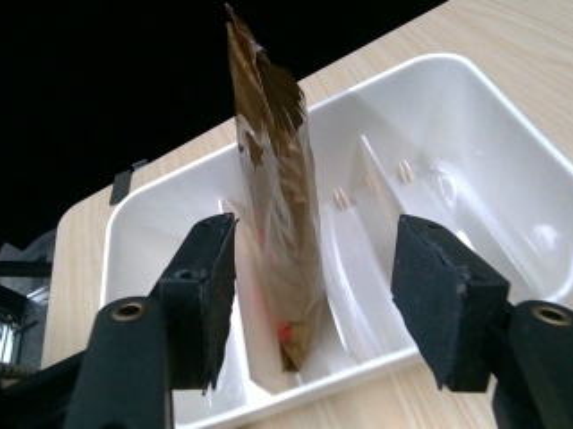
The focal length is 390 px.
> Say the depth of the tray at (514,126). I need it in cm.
Estimated at 18.8 cm.
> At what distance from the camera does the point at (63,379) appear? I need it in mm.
Depth: 62 mm.
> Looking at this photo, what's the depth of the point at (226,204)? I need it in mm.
Looks like 272 mm.
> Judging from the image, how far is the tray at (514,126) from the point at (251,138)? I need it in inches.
Best guess: 5.1 in.
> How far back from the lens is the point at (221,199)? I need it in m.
Around 0.272 m.
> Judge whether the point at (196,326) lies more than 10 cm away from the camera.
no
